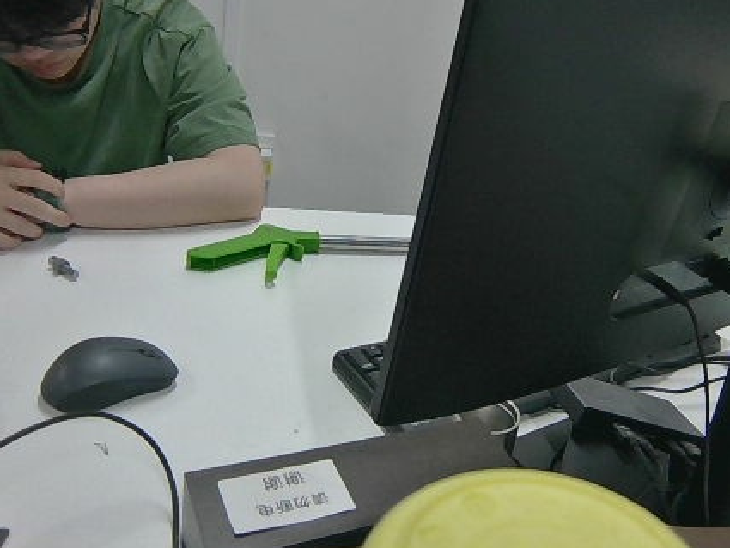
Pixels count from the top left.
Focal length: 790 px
The photo places the point at 624,165 at a depth of 19 in.
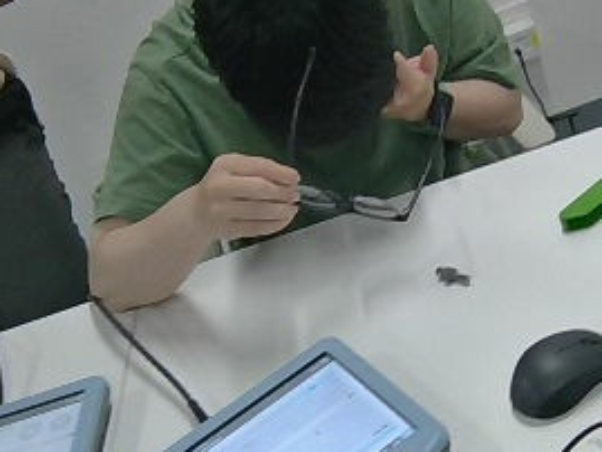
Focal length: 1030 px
The photo places the point at 377,41 at a depth of 41 in.
